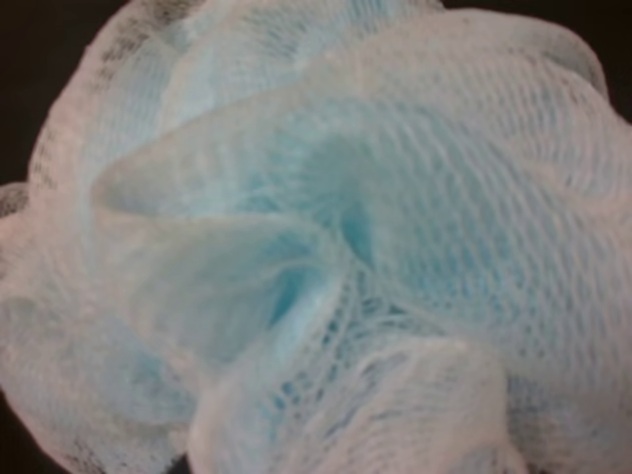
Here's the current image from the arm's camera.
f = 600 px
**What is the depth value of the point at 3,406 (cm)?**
Depth: 26.4 centimetres.

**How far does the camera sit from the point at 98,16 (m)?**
0.250 metres or so.

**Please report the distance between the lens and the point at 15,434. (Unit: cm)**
26.4 centimetres.

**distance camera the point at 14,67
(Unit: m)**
Looks like 0.251 metres.

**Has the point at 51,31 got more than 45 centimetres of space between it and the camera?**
No

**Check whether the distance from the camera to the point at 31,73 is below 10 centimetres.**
No

